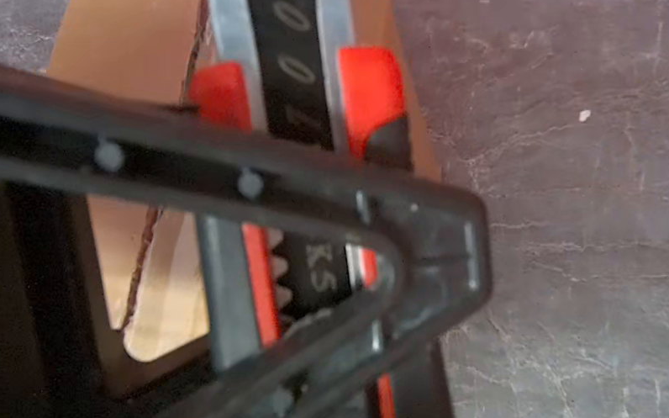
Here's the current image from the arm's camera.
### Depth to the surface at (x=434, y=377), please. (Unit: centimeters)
Approximately 8 centimeters.

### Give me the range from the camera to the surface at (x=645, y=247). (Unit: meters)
0.29 meters or so.

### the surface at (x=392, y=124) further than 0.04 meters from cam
Yes

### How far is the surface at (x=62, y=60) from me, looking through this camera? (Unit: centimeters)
That's 23 centimeters.

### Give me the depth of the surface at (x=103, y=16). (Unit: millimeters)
225 millimeters from the camera.

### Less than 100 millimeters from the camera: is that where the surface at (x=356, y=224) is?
Yes

